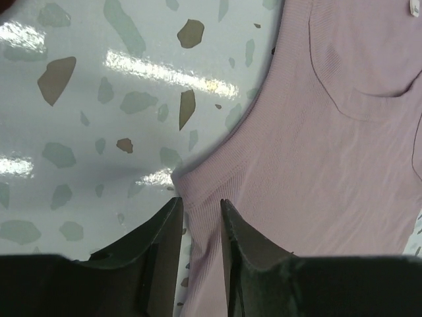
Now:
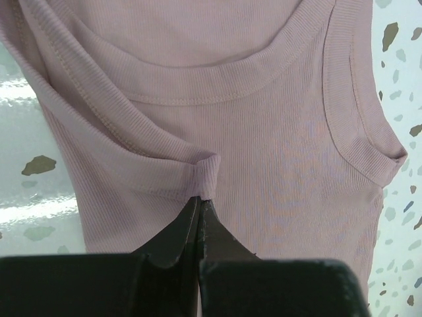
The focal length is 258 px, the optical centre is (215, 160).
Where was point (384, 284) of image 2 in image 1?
hidden
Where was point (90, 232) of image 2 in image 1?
[283, 174]
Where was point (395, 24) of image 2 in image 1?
out of view
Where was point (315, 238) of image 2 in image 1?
[374, 222]
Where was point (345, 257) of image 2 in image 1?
[382, 242]
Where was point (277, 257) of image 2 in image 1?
[353, 230]
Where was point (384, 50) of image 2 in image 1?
out of view
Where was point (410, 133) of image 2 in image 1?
out of view
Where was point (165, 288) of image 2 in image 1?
on the gripper
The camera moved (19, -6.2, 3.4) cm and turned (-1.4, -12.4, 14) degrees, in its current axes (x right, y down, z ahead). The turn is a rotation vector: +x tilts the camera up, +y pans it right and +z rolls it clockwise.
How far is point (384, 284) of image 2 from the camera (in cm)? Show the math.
Same point in image 1: hidden, so can't triangulate
Depth by eye: about 29.7 cm
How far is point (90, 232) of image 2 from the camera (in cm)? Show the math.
Same point in image 1: (283, 174)
Lens distortion: small
With the camera's turn undone = (283, 174) rotated by (1.4, 12.4, -14) degrees = (348, 143)
Shift in x = 348 - 90 = 258 px
Pixels from centre = 348 - 215 = 133 px
Depth = (focal length * move right - pixels from centre * move ahead) / shift = (258 * 19 - 133 * 3.4) / 258 = (4902 - 452.2) / 258 = 4449.8 / 258 = 17.2 cm
